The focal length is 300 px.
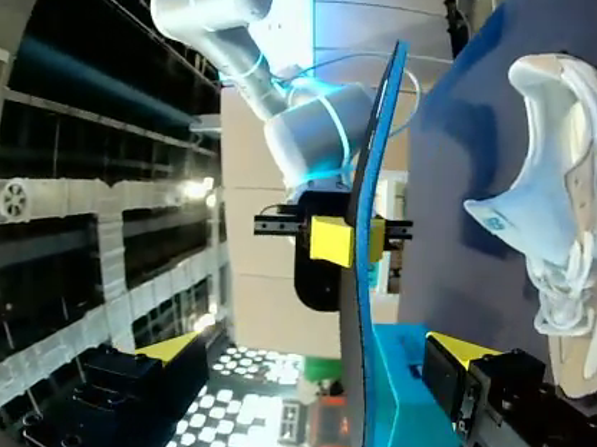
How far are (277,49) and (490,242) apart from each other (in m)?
1.817

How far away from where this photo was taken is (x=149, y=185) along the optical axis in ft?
18.540

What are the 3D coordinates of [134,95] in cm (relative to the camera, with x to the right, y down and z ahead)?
(-292.9, -224.6, 444.9)

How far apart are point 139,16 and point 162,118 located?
2235mm

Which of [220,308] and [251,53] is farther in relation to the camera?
[220,308]

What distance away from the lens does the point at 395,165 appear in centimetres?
211.4

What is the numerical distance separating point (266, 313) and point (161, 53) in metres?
5.483

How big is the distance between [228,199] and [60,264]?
11.434 ft

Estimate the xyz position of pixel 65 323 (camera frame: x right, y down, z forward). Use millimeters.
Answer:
(-3747, 1570, 3587)

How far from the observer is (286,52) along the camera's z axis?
1.744 m

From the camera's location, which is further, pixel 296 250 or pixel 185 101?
pixel 185 101

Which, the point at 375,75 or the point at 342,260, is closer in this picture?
the point at 342,260

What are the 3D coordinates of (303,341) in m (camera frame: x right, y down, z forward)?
(0.037, 1.095, 2.662)

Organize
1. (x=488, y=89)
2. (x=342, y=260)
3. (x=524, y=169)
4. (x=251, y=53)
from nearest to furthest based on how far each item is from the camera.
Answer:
(x=342, y=260), (x=524, y=169), (x=488, y=89), (x=251, y=53)

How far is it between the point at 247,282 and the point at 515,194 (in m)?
2.583

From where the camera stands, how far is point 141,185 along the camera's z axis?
212.17 inches

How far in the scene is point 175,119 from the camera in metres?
5.793

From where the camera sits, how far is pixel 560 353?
0.510 feet

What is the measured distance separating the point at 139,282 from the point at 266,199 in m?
4.514

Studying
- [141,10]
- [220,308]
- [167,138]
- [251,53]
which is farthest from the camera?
[220,308]

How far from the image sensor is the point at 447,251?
0.609 metres

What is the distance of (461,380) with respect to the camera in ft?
0.230

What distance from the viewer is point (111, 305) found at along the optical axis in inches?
182.21
